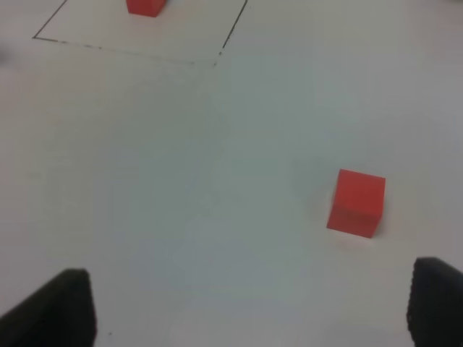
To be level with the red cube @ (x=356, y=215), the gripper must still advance 23.0 cm.
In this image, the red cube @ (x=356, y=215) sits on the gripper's right.
